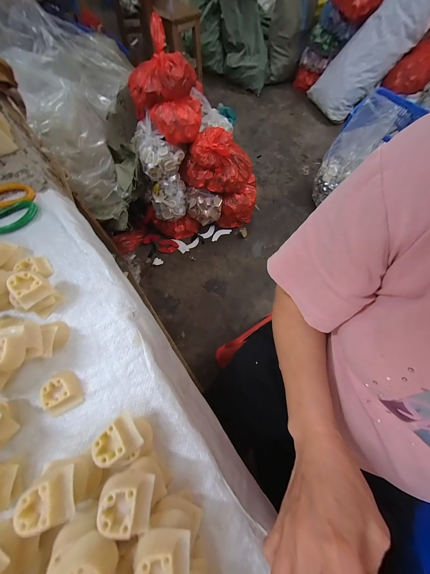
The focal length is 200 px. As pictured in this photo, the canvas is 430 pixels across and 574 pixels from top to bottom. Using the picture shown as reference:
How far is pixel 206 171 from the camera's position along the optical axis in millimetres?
912

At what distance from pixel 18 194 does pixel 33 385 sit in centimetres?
32.2

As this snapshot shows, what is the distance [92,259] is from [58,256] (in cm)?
5.3

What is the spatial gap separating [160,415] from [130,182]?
3.188 ft

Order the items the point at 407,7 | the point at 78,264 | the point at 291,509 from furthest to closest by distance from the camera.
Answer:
the point at 407,7, the point at 78,264, the point at 291,509

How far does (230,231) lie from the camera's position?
3.905 feet

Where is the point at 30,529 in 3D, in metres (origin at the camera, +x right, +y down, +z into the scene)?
(-0.150, 0.196, 0.158)

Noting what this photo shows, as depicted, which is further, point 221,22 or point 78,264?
point 221,22

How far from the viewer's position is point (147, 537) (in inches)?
6.43

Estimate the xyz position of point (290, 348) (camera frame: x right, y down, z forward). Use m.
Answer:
(0.095, 0.078, 0.246)

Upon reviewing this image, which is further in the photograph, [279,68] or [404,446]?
[279,68]

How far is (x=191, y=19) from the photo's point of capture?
3.567 feet

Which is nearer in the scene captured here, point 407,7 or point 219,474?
point 219,474

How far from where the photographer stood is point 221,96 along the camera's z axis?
5.668ft

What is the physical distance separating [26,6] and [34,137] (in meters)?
0.60

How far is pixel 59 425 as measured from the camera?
235 mm

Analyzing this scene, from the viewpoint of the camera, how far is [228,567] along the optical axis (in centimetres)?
19.4

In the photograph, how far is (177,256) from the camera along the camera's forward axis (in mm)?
1116

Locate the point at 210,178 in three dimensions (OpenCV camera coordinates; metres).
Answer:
(-0.020, -0.516, 0.926)

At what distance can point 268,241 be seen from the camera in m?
1.22

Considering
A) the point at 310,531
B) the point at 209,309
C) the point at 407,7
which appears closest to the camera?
the point at 310,531

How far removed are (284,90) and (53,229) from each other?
2.42 metres

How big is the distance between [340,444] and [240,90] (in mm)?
2415
